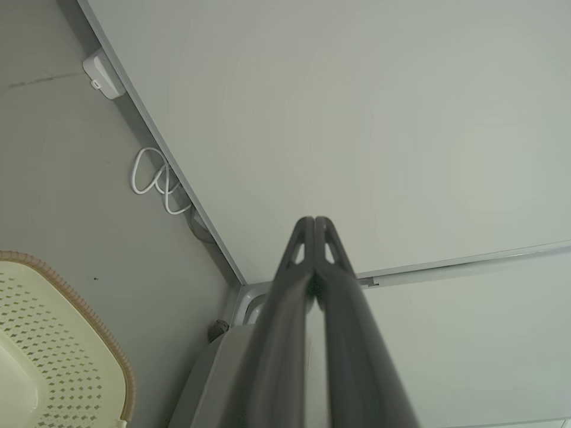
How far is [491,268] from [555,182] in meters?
0.296

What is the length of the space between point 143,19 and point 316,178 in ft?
1.608

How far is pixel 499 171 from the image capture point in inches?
25.04

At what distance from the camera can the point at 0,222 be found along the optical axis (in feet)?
1.544

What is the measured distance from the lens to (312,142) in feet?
2.227

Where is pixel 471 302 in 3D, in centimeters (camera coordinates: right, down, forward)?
(60.3, 29.2, 88.1)

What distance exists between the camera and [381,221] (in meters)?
0.774

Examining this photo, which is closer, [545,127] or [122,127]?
[545,127]

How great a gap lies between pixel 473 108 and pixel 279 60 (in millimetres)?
424

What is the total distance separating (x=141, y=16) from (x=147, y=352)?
0.703m

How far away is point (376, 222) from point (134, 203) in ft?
1.994

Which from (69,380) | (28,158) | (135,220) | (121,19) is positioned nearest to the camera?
(69,380)

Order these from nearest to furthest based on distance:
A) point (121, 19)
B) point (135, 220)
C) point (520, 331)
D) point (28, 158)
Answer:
point (28, 158)
point (121, 19)
point (135, 220)
point (520, 331)

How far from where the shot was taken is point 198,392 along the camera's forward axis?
0.646m

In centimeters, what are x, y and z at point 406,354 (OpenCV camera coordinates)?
(46.7, 54.6, 108.4)

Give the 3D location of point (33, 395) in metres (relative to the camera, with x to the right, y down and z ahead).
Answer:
(-0.363, 0.262, 0.448)

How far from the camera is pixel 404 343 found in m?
1.051

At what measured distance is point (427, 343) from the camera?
1.028 metres

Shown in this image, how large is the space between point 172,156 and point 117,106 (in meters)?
0.166

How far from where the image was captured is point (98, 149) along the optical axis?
65.8 centimetres

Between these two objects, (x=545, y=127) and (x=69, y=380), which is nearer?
(x=69, y=380)

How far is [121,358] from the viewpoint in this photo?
43.8 centimetres

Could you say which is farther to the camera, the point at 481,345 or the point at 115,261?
the point at 481,345
